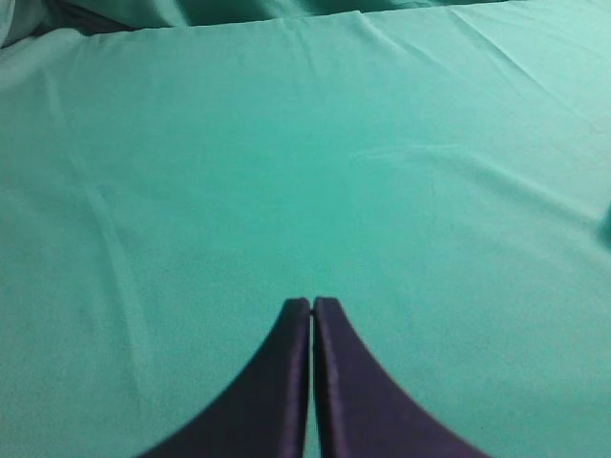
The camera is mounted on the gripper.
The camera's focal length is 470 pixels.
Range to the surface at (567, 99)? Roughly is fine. ~45 cm
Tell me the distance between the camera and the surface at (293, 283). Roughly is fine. ~30 cm
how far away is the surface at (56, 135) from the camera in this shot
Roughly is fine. ~43 cm
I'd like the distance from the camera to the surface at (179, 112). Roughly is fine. ~45 cm
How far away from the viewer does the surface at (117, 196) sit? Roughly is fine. ~37 cm
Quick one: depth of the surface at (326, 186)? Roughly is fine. ~37 cm
